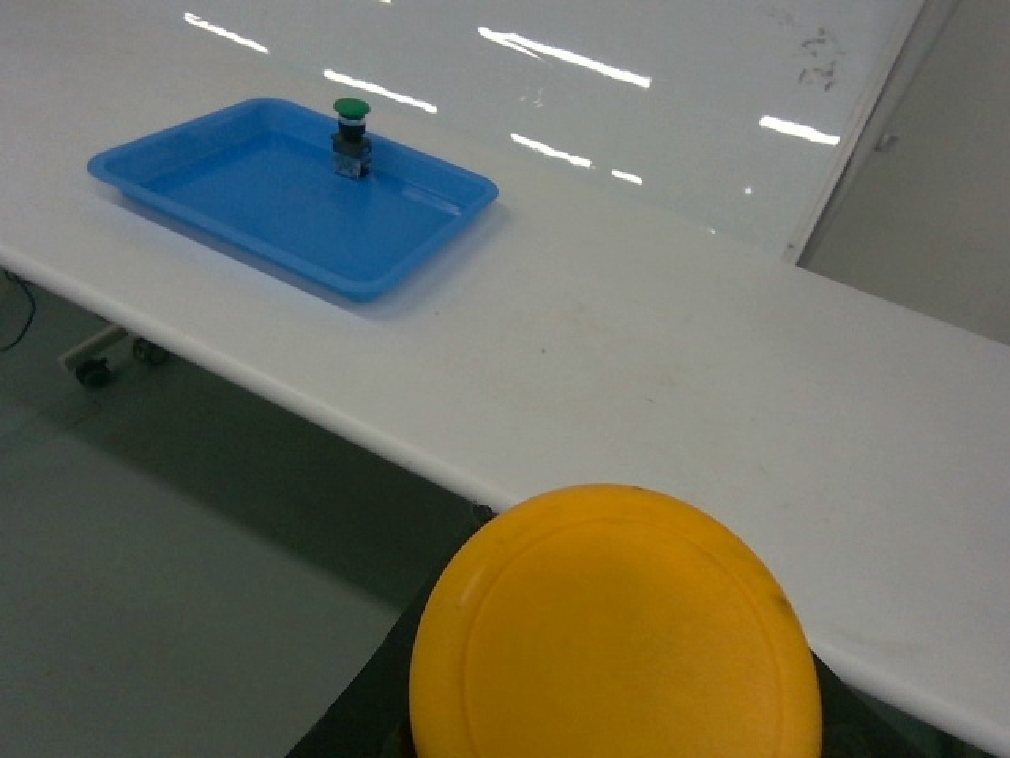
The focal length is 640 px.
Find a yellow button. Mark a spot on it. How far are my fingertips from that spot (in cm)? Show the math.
Where the fingertips would meet: at (570, 533), depth ≈ 10.1 cm
Yellow button: at (616, 634), depth ≈ 6.3 cm
Forward = object depth - fingertip depth = 6.3 - 10.1 = -3.8 cm
Right of the fingertips ≈ 0.1 cm
Down from the fingertips ≈ 0.1 cm
Distance = √(forward² + right² + down²) = √((-3.8)² + 0.1² + 0.1²) = 3.8 cm
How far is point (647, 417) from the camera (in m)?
0.523
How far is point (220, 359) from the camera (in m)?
0.483
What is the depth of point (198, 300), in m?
0.520
